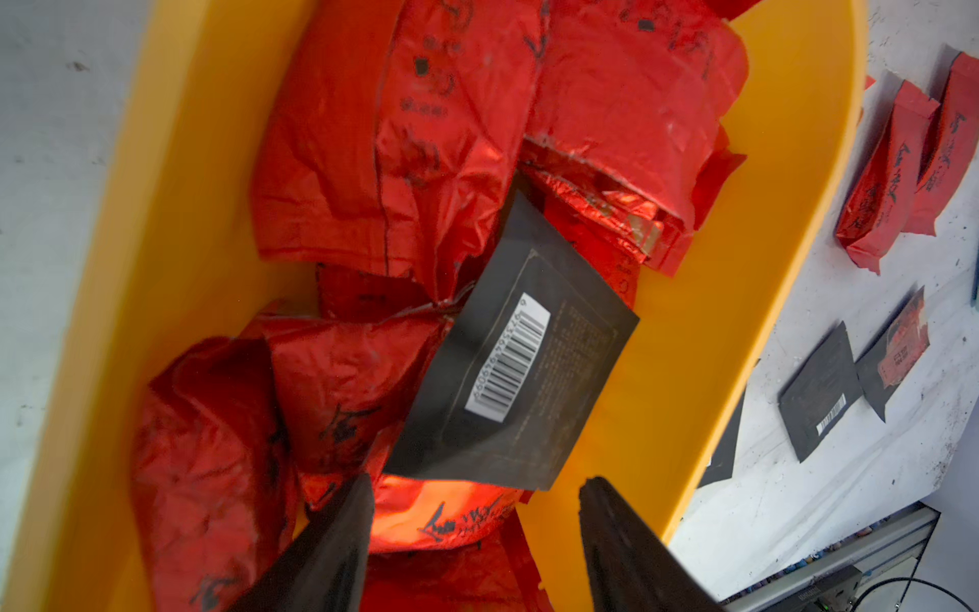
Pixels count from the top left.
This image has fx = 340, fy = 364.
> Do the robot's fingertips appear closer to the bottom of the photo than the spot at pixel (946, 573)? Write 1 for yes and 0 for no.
0
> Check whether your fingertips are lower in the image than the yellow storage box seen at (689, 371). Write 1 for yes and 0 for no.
1
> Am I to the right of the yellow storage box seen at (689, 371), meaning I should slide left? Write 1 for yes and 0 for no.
0
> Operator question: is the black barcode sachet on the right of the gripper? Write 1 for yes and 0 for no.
1
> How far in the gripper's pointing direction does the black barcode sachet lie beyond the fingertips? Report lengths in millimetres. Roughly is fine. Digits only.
21
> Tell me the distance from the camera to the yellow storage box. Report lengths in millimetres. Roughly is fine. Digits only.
125
